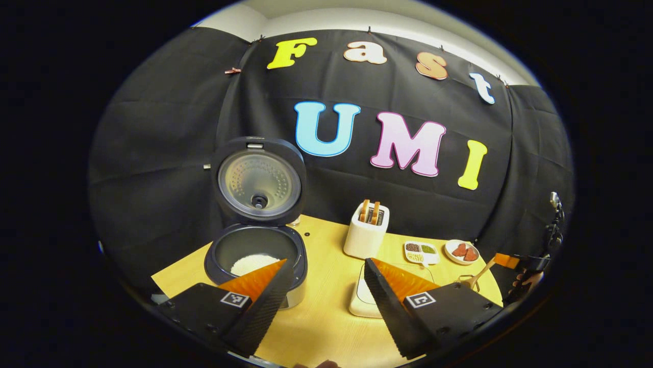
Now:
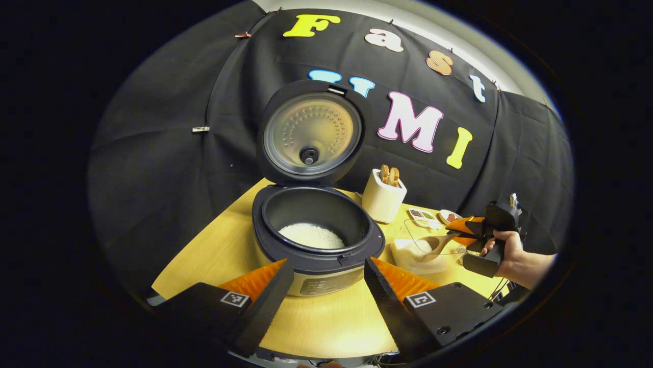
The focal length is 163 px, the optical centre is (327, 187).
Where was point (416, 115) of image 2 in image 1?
[412, 135]
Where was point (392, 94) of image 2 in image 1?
[381, 115]
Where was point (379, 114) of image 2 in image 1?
[369, 141]
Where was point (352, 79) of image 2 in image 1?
[336, 107]
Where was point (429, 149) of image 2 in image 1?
[434, 172]
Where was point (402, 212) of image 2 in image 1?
[395, 247]
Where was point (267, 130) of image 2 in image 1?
[219, 181]
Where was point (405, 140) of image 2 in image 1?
[403, 166]
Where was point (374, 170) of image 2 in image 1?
[359, 206]
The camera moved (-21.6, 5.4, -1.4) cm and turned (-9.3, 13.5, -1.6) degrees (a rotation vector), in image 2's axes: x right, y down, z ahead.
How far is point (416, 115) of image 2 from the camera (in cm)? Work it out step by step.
In image 1: (412, 135)
Lens distortion: too large to triangulate
Depth by eye ≈ 68.6 cm
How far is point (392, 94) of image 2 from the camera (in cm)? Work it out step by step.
In image 1: (381, 115)
Lens distortion: too large to triangulate
Depth by eye ≈ 65.0 cm
